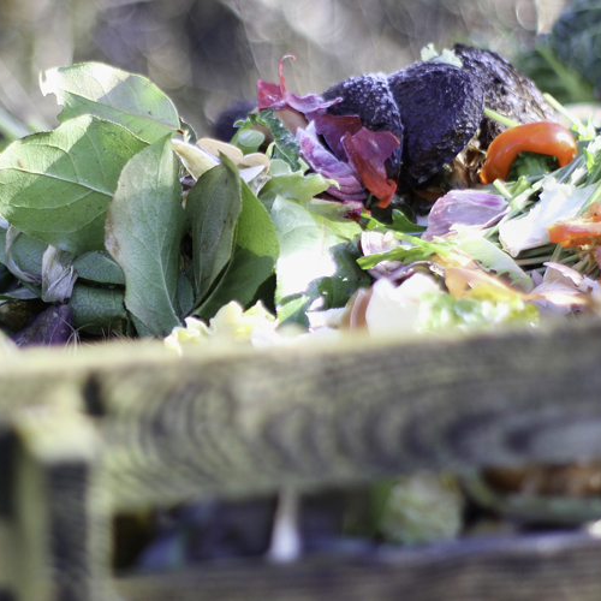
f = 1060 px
**Question:** Work out how far the green leaf located at (149,237) is from the camera's viewpoint. Use cm. Tell me briefly.
**Answer:** Looks like 66 centimeters.

**Question:** Where along the depth axis is the dark blackened vegetable located at (434,115), counting from the camera in cm? Tell me briefly.
**Answer:** About 73 centimeters.

**Question:** Quick one: depth of the red cabbage piece located at (341,141) in cm? Tell me briefly.
**Answer:** Roughly 75 centimeters.

**Question:** how far is the red pepper slice located at (527,143) from the green leaf located at (149,237) in real life
Use cm. Tell me briefly.
**Answer:** About 28 centimeters.

**Question:** Compare the depth of the point at (247,435) and the point at (78,188); which is closer to the camera? Tell me briefly.
**Answer:** The point at (247,435) is in front.

**Question:** Answer this for the image: the red pepper slice located at (527,143) closer to the camera than the point at (70,516)? Return a boolean.
**Answer:** false

